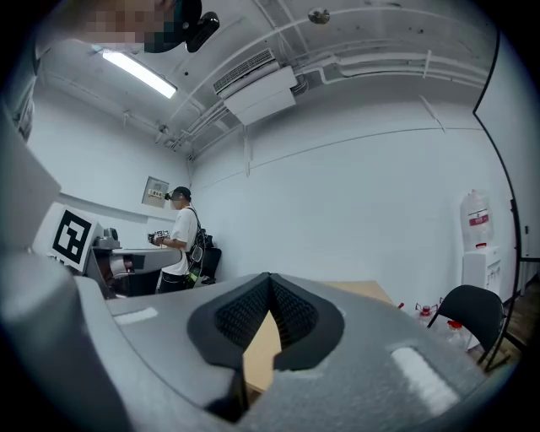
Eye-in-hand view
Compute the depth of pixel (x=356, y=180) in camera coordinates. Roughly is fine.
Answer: 1.0 meters.
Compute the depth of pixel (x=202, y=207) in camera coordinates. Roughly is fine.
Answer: 2.0 meters.
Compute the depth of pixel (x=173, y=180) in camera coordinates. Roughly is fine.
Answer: 2.1 meters.
